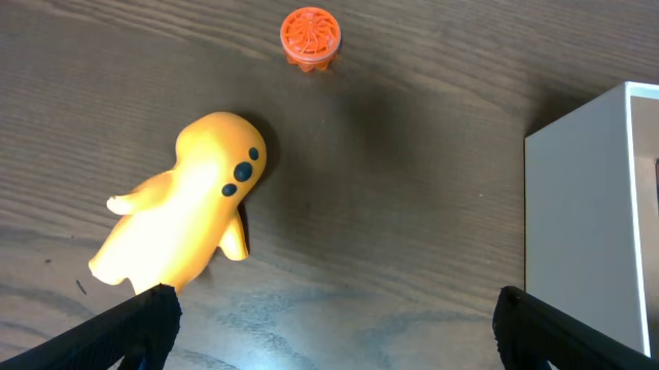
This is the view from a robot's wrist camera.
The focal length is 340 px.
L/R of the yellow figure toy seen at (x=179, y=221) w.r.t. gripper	Left
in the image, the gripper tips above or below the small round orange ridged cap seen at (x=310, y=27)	Below
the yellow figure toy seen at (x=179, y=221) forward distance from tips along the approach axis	10.8 centimeters
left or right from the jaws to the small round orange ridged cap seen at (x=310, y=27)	Left
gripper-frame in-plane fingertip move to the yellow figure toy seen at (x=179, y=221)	9.5 centimeters left and 4.1 centimeters down
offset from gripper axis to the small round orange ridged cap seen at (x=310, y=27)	1.8 centimeters left and 6.9 centimeters up
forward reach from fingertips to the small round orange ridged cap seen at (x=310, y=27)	24.4 centimeters
